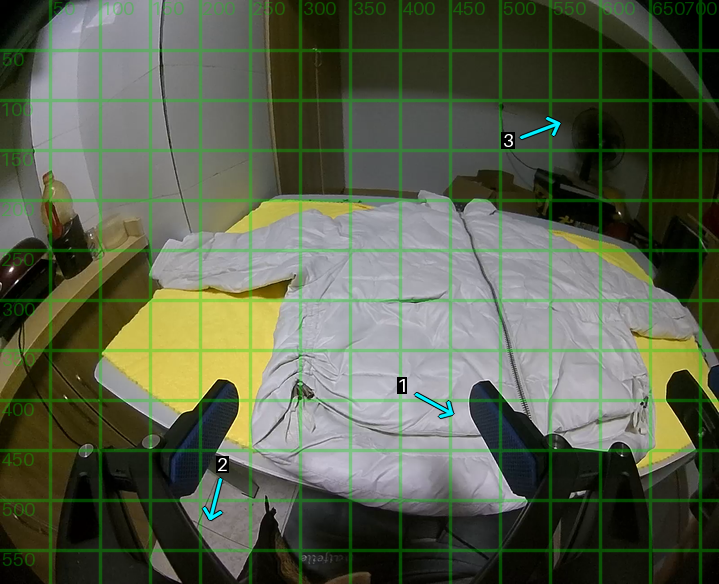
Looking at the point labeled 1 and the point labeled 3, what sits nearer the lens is the point labeled 1.
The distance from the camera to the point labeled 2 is 615 millimetres.
